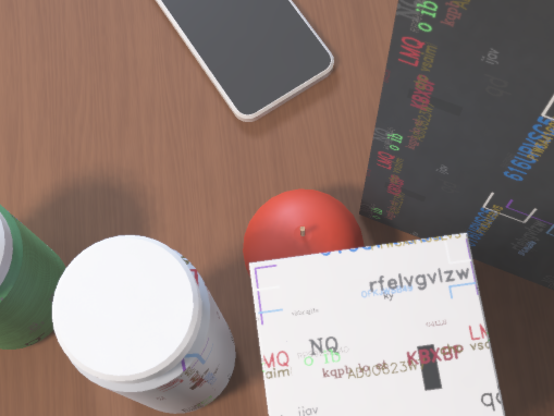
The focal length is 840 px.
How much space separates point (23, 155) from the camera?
0.522 meters

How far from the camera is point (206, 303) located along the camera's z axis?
13.95 inches

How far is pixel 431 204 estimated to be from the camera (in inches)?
17.17

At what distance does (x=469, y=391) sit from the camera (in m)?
0.275

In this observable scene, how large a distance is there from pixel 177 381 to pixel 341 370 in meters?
0.103

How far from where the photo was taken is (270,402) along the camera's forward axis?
27.7 centimetres

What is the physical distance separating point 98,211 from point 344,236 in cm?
15.9

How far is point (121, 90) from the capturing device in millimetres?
533

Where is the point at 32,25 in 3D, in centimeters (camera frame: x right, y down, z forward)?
(-16.0, -11.9, 54.9)

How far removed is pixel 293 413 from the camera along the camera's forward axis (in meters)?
0.275

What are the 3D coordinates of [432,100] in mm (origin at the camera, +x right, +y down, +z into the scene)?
(61, -42, 331)

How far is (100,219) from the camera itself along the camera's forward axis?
1.664ft

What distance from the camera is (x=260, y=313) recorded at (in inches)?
11.25

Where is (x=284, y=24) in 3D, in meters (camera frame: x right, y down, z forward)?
(0.005, -0.115, 0.533)
